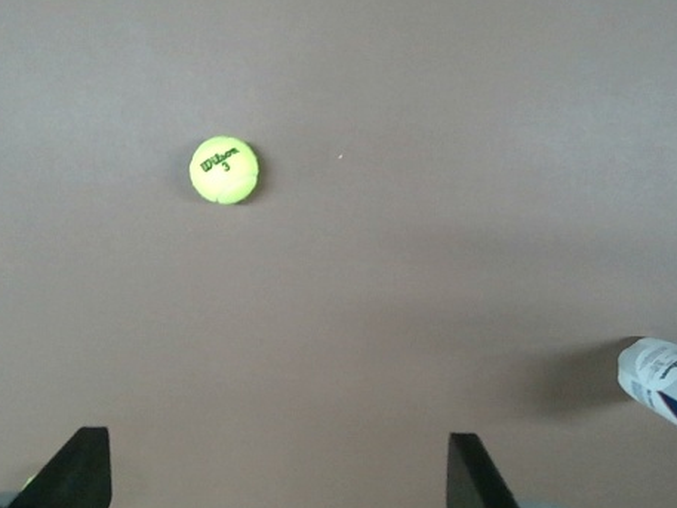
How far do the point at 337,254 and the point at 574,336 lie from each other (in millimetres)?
288

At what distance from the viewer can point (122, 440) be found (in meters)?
0.661

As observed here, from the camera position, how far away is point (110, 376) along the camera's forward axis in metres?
0.649

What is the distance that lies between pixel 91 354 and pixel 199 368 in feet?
0.408

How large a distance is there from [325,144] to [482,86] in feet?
0.590

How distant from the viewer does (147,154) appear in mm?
615

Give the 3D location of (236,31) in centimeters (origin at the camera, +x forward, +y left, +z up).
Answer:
(60.1, 10.9, 23.6)

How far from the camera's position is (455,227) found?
64.2 centimetres

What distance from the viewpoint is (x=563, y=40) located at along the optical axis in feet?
2.026

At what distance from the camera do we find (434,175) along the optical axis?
24.90 inches

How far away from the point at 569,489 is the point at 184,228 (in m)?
0.545

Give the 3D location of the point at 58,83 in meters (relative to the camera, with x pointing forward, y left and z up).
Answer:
(0.600, 0.301, 0.183)

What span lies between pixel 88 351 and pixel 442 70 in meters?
0.503

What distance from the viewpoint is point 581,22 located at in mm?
616

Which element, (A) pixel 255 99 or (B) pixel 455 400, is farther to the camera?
(B) pixel 455 400

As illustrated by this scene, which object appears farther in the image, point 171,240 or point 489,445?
point 489,445

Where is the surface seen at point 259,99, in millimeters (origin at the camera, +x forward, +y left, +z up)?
(612, 85, 166)

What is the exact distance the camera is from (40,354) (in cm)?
64.2

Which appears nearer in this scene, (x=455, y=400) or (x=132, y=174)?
(x=132, y=174)

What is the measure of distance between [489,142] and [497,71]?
0.248 ft

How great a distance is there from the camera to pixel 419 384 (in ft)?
2.186
